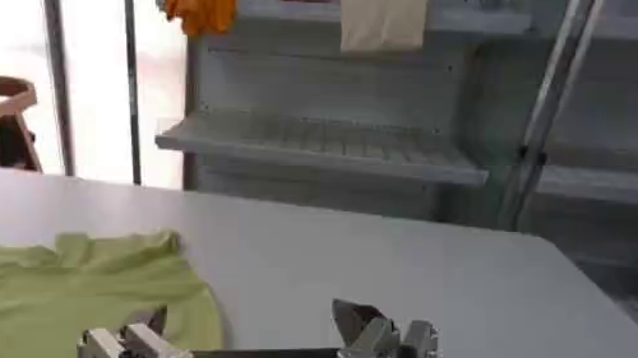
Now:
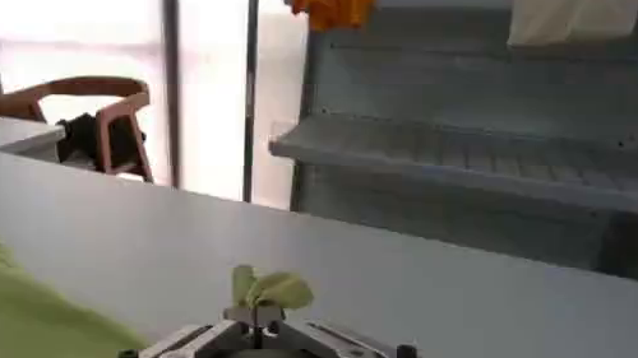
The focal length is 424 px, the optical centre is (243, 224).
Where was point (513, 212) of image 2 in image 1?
[367, 189]
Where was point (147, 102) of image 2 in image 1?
[33, 102]
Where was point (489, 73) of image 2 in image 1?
[339, 73]
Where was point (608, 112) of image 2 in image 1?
[426, 105]
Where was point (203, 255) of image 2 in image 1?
[89, 223]
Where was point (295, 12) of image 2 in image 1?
[169, 18]
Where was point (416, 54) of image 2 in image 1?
[280, 57]
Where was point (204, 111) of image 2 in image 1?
[93, 110]
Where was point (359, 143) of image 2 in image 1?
[235, 135]
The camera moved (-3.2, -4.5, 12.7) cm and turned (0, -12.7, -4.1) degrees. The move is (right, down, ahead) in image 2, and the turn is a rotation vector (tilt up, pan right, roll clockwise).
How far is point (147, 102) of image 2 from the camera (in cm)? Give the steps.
Match in image 1: (33, 102)
Lens distortion: small
Without the rotation = (33, 102) rotated by (0, 12.7, 4.1) degrees = (148, 101)
Parallax in x = 148 - 147 = 1 px, too small to triangulate
Depth by eye ≈ 174.0 cm
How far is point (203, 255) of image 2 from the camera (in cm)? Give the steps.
Match in image 1: (89, 223)
Lens distortion: small
Without the rotation = (89, 223) rotated by (0, 12.7, 4.1) degrees = (189, 216)
Parallax in y = 216 - 255 = -39 px
Pixels from centre = 216 - 224 = -8 px
Depth = (focal length * move down - pixels from centre * move ahead) / parallax = (424 * (-4.5) - (-8) * 12.7) / (-39) = (-1908 - (-101.6)) / (-39) = -1806.4 / (-39) = 46.3 cm
